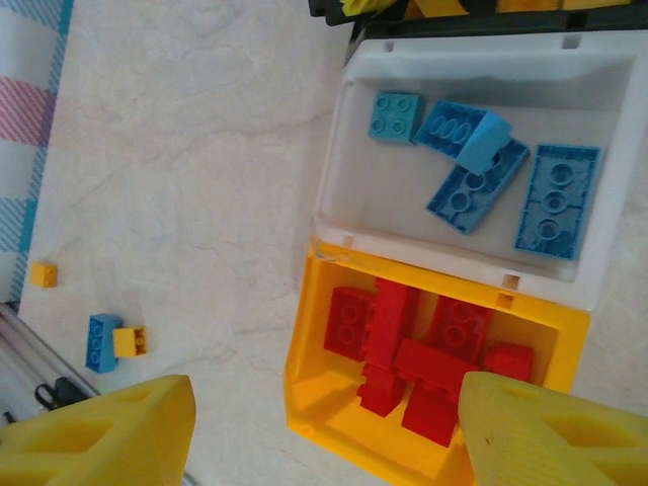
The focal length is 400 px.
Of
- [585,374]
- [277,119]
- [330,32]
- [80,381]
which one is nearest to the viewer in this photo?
[585,374]

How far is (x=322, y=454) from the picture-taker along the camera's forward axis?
330 mm

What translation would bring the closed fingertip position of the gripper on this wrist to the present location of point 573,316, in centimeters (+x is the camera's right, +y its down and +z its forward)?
(11.3, -0.3, 8.4)

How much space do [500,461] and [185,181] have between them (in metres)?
0.402

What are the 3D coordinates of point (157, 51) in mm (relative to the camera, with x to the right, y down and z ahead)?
(-184, -220, 448)

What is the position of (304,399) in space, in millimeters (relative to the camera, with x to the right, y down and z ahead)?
(-10, 104, 265)

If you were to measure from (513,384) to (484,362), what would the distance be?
17.5 cm

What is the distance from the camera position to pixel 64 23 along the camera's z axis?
0.589 m

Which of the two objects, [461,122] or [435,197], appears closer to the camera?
[461,122]

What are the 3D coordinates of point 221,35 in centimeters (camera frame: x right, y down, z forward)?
(-9.9, -21.0, 39.7)

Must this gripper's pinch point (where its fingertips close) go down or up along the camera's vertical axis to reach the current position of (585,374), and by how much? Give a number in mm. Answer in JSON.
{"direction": "down", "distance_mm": 43}

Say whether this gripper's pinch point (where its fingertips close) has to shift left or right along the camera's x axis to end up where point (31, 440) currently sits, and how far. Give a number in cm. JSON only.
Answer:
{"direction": "left", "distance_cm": 4.8}

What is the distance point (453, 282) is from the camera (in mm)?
201

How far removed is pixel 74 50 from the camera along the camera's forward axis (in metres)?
0.539

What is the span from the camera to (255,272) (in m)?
0.369

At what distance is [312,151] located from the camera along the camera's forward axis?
340 mm

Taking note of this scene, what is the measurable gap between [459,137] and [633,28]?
8.8 centimetres

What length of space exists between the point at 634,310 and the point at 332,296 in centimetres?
18.4

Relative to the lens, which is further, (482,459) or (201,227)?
(201,227)

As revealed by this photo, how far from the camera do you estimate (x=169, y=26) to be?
43.8 centimetres

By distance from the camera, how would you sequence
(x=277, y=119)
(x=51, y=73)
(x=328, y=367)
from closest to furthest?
(x=328, y=367) → (x=277, y=119) → (x=51, y=73)

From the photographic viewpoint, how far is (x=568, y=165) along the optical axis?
0.221 meters

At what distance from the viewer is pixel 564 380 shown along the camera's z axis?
0.179 metres

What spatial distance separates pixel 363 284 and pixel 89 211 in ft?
1.323

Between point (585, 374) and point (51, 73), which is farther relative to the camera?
point (51, 73)

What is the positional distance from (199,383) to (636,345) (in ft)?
1.190

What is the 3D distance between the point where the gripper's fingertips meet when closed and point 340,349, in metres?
0.205
